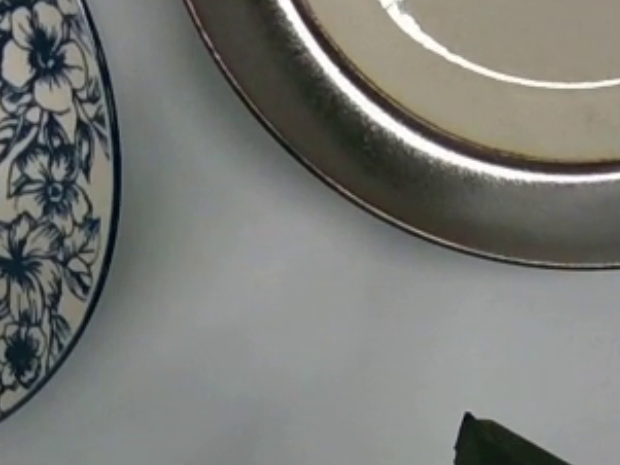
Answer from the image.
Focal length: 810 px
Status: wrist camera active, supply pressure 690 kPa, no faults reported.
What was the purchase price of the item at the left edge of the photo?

The purchase price cannot be determined from the photo.

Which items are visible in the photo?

A blue floral plate, a shiny metallic-looking plate and a dark pointed object

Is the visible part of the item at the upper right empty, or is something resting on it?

Empty

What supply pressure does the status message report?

The reported supply pressure is 690 kPa.

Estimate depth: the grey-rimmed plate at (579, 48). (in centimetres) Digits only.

23.3

